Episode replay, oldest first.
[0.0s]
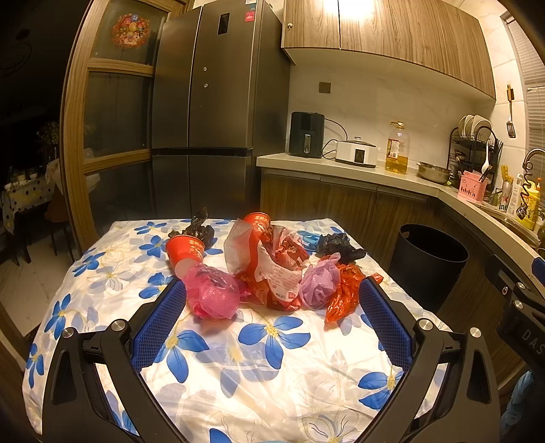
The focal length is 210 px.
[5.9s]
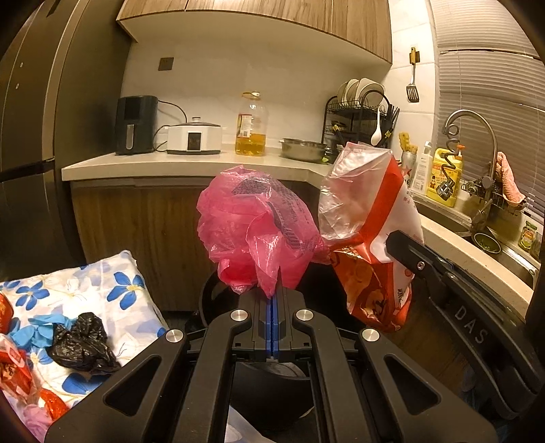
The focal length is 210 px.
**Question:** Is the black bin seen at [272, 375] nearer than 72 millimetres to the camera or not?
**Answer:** No

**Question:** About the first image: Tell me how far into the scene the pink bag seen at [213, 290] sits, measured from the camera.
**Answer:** 253 millimetres

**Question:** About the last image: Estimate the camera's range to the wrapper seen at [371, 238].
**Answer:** 143 millimetres

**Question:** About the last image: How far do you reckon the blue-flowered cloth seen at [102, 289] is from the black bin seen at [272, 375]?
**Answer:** 338 millimetres

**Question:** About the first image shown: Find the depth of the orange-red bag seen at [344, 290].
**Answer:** 323 millimetres

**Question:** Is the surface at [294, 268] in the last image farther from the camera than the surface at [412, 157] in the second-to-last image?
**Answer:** No

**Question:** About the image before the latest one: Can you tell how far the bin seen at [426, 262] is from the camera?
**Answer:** 375 millimetres

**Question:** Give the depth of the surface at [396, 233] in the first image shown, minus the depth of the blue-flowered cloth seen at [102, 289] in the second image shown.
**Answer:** 707 millimetres

